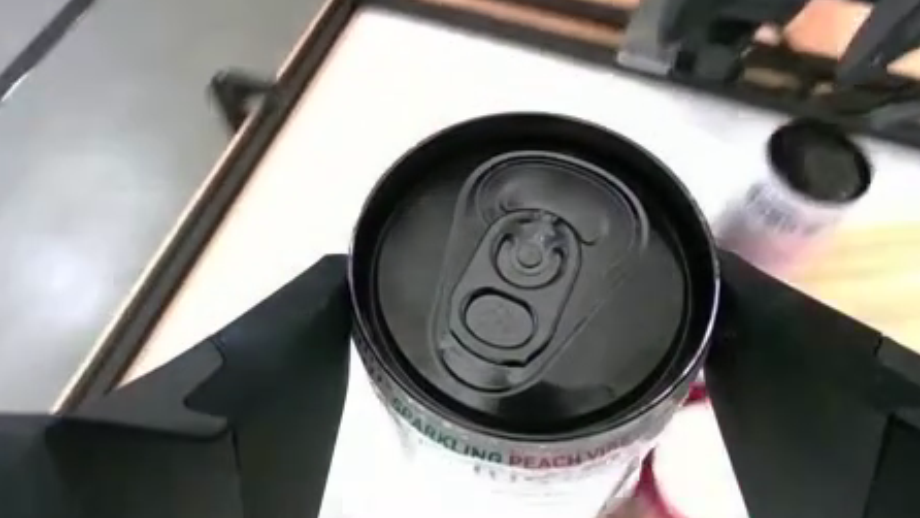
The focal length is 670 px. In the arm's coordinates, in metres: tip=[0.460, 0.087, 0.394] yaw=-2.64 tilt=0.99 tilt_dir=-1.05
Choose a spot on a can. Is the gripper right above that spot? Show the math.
Can: pixel (529, 294)
Where the gripper would land: (508, 281)
Error right in the picture ≈ 0.003 m
Error up in the picture ≈ -0.007 m
Picture right, in the arm's axes = (cos(yaw), sin(yaw)) = (cos(-2.64), sin(-2.64)) = (-0.877, -0.481)
Picture up, in the arm's axes = (-sin(yaw), cos(yaw)) = (0.481, -0.877)
Move = error right · picture right + error up · picture up = 0.003 · (-0.877, -0.481) + (-0.007) · (0.481, -0.877) = (-0.006, 0.005) m
Goal = tip + move = (0.460, 0.087) + (-0.006, 0.005) = (0.454, 0.092) m
Length of the move = √((-0.006)² + 0.005²) = 0.008 m
Lined up (within 0.02 m)? 0.008 < 0.02, so yes
